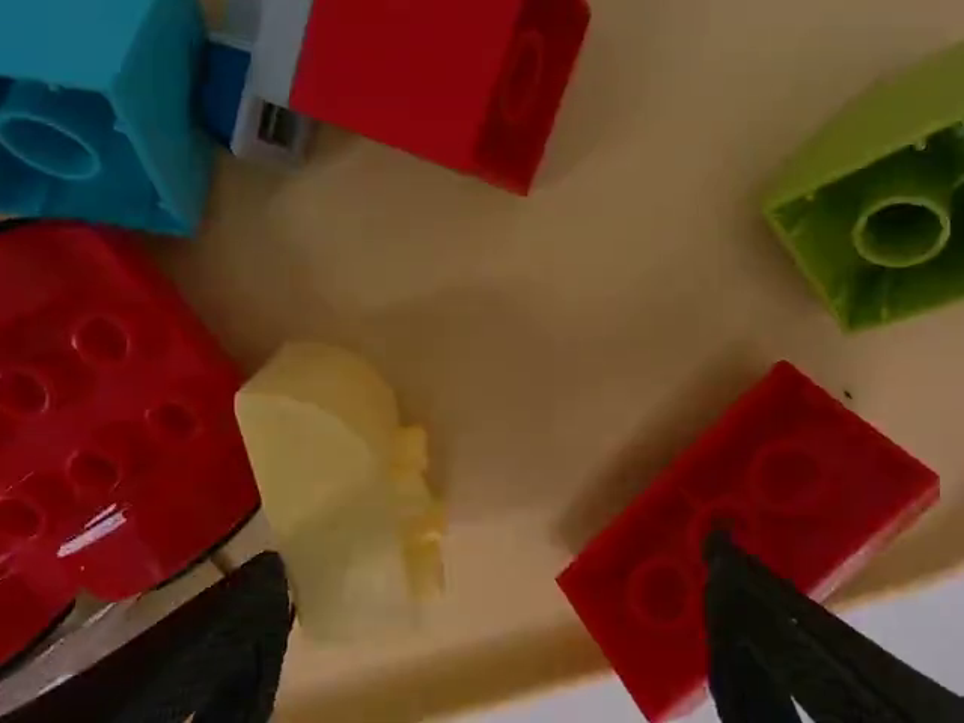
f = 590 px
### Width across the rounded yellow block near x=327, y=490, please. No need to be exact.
3 cm.

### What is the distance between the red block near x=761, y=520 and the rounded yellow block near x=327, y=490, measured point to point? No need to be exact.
8 cm.

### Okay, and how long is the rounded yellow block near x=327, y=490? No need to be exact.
5 cm.

